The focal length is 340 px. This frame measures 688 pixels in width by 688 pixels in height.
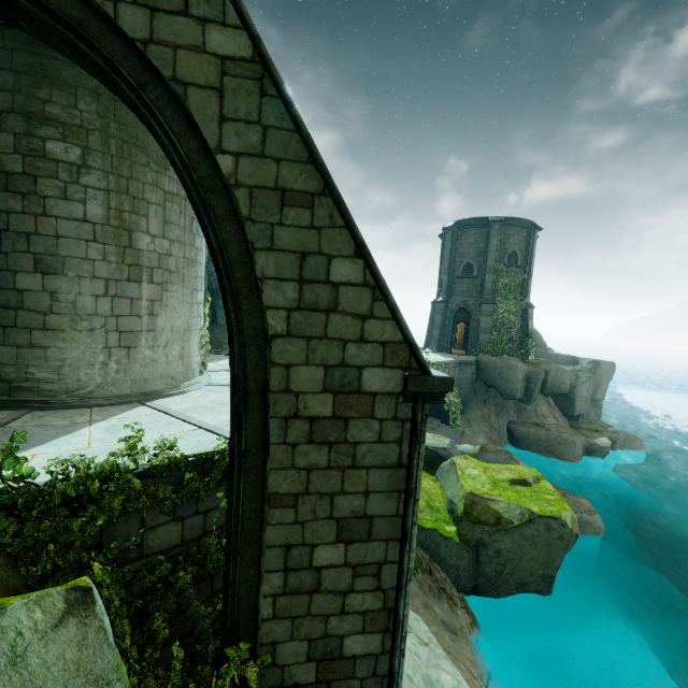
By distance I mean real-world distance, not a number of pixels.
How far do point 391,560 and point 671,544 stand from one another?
1144 inches

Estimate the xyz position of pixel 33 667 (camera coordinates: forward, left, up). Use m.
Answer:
(2.84, 2.56, -2.67)

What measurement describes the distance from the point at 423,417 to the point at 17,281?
8.46 meters

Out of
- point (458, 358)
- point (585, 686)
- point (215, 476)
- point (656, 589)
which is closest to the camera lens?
point (215, 476)

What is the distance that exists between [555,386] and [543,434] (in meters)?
5.19

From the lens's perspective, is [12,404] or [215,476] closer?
[215,476]

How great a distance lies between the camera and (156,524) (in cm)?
478

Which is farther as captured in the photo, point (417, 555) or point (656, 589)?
point (656, 589)

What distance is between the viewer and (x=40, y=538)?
150 inches

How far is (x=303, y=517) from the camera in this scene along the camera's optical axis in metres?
3.93

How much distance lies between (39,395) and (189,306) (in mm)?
3815

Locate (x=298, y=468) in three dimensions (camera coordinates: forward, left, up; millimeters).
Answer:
(3869, 514, -1397)

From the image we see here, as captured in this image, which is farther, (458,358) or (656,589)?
(458,358)

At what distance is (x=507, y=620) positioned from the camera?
9836 millimetres

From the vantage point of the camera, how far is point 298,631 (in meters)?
4.06

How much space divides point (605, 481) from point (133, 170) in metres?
28.2

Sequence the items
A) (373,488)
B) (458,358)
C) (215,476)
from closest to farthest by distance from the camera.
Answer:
(373,488)
(215,476)
(458,358)

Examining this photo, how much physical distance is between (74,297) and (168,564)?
5879mm

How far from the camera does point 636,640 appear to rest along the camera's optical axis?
984cm

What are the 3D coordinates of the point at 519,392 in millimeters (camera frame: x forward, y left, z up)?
(21750, -11113, -3093)

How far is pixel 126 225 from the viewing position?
7820 mm

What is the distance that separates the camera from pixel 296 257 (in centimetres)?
364

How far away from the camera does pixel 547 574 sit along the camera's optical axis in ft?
28.2
